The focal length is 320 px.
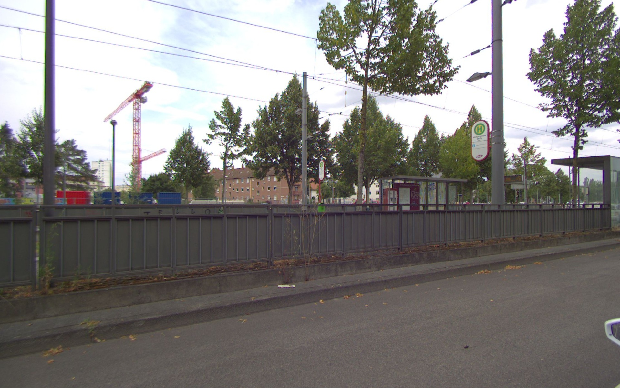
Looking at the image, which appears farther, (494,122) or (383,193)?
(383,193)

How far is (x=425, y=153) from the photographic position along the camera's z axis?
38877mm

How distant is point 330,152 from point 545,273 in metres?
26.2

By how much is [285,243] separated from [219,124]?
13.1 meters

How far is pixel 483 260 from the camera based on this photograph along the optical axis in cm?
677

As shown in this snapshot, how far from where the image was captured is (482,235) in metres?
7.98

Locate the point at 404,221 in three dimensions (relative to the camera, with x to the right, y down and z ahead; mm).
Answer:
(1910, 509, 6598)

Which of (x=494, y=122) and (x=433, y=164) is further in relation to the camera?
(x=433, y=164)

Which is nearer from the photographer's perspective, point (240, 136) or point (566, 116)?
point (566, 116)

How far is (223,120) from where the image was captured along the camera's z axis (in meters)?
16.6

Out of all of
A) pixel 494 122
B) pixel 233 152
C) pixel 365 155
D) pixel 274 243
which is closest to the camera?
pixel 274 243

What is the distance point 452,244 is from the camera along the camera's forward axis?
7265 millimetres

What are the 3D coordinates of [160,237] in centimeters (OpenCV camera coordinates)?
(-204, 53, 426)

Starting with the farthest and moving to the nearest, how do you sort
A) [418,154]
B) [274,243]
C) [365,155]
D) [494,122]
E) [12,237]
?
1. [418,154]
2. [365,155]
3. [494,122]
4. [274,243]
5. [12,237]

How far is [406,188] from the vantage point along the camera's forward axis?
77.9 feet

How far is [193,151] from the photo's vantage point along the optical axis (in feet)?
88.8

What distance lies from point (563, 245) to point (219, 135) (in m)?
14.9

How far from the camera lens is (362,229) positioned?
6.03 metres

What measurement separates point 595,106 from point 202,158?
25.4 m

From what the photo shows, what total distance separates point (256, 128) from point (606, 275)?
2679 cm

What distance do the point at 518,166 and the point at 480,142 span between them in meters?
27.9

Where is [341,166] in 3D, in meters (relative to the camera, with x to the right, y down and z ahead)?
(3.26, -3.19, 35.75)

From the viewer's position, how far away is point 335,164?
32.9 m
